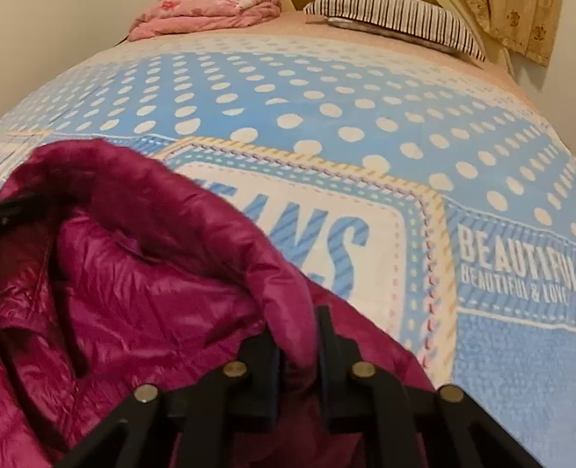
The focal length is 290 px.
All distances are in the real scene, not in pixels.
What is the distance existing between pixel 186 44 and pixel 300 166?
2.228 ft

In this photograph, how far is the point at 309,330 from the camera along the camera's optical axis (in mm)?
89

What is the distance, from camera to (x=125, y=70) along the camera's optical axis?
0.536 meters

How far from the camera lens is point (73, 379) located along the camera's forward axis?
0.122 m

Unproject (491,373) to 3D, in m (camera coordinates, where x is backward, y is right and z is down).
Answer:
(-0.145, 0.139, 0.096)

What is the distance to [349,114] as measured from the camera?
1.130 ft

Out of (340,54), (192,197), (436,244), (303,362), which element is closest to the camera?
(303,362)

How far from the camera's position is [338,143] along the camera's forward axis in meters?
0.301

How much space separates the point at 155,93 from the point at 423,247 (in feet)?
1.496

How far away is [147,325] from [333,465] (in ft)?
0.404

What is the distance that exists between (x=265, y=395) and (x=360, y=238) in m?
0.169

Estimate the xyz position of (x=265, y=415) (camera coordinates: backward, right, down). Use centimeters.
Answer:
(-5.9, -0.6, 4.3)

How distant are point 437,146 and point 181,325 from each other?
0.336 metres

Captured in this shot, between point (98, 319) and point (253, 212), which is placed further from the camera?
point (253, 212)

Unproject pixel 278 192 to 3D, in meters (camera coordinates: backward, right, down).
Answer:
(-0.250, -0.008, -0.036)

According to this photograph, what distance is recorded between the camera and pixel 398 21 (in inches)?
28.15

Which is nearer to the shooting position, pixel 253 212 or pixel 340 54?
pixel 253 212

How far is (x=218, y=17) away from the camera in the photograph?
0.779 m

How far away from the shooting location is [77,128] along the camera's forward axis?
13.84 inches

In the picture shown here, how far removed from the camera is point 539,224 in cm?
23.4

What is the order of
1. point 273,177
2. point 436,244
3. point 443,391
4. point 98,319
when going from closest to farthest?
point 443,391, point 98,319, point 436,244, point 273,177

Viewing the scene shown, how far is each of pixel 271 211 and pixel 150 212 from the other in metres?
0.117
